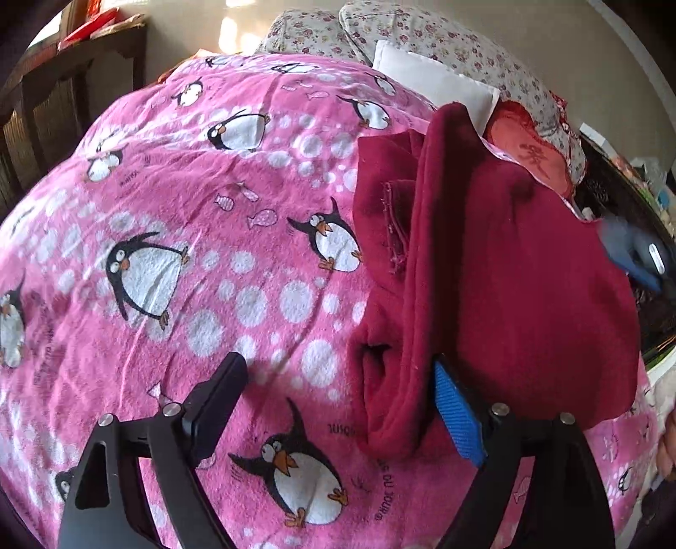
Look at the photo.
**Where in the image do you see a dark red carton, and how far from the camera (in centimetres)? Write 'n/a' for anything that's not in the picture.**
n/a

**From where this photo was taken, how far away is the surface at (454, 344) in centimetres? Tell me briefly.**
Maybe 11.5 cm.

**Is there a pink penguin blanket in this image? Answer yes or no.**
yes

